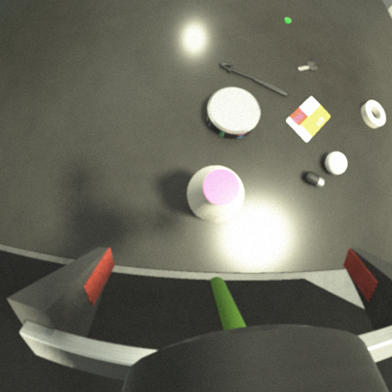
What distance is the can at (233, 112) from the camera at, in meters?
0.347
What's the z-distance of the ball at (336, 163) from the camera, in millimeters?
341
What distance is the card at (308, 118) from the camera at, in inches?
15.1
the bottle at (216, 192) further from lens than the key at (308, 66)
no
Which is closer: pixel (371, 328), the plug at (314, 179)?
plug at (314, 179)
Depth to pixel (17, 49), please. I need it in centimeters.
40.2
